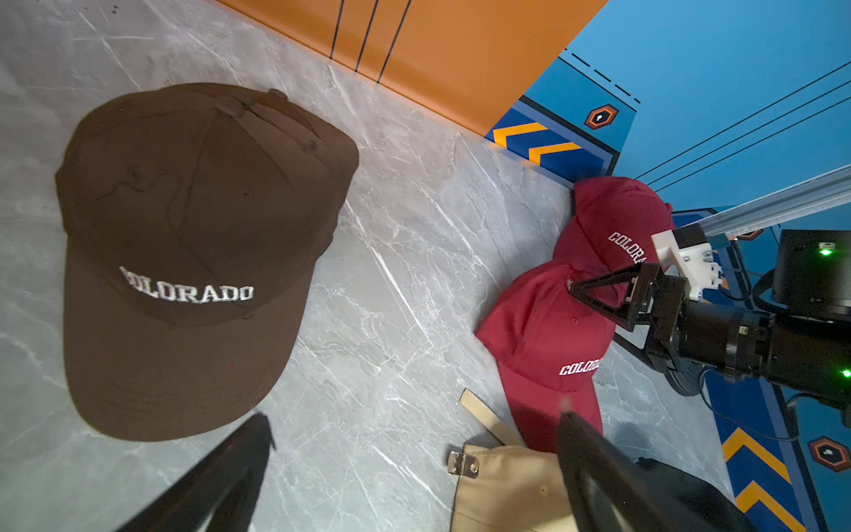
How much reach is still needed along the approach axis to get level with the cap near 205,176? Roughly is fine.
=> ~11 centimetres
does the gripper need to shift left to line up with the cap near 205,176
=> yes
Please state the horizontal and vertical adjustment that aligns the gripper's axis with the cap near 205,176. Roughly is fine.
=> 12 centimetres left / 5 centimetres up
